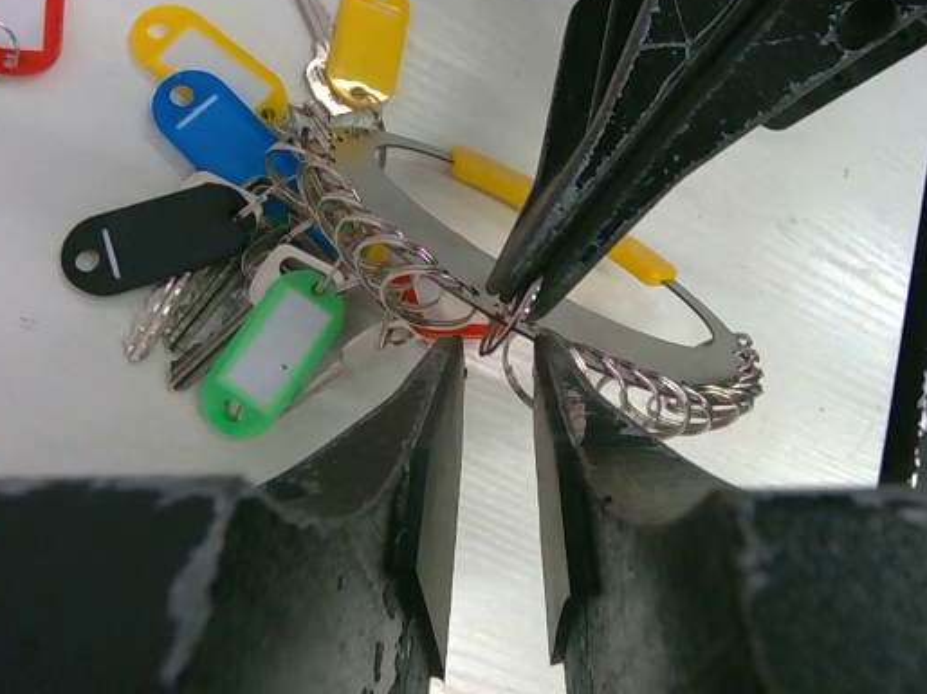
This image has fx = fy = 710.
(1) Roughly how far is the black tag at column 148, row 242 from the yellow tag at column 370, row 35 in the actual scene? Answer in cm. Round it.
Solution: The actual distance between the black tag at column 148, row 242 and the yellow tag at column 370, row 35 is close to 9 centimetres.
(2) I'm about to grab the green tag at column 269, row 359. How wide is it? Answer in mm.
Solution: To fit around the green tag at column 269, row 359, the fingers should spread 22 millimetres.
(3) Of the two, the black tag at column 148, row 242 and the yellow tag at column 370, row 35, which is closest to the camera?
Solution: Of the black tag at column 148, row 242 and the yellow tag at column 370, row 35, nearest the camera position is the black tag.
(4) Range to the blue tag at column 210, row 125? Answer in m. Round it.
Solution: Looking through the camera, the blue tag at column 210, row 125 is about 0.20 metres away.
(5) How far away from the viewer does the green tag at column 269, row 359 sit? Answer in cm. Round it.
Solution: The camera is separated from the green tag at column 269, row 359 by 19 centimetres.
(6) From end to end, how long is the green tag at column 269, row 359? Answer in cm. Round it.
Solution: Physically, the green tag at column 269, row 359 is about 4 centimetres in length.
